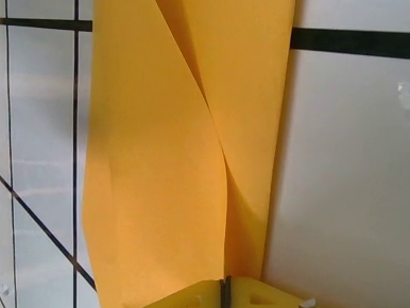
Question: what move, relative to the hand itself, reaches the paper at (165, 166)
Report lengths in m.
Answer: Left: 0.016 m, up: 0.019 m, forward: 0.028 m

